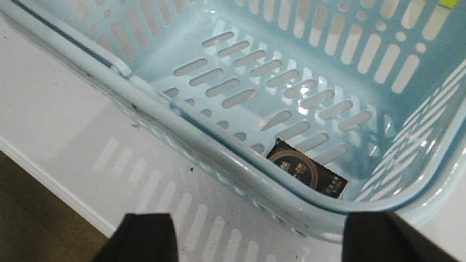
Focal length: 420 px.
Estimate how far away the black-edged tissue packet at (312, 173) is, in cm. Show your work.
Real size ≈ 7.1 cm
Edge pixels: (272, 149), (342, 192)
Apparent size = √((342 − 272)² + (192 − 149)²) = 82 px
Distance = focal length × real size / apparent size = 420 × 7.1 / 82 = 36.4 cm
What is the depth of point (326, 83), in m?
0.439
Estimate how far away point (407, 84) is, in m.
0.390
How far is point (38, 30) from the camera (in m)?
0.250
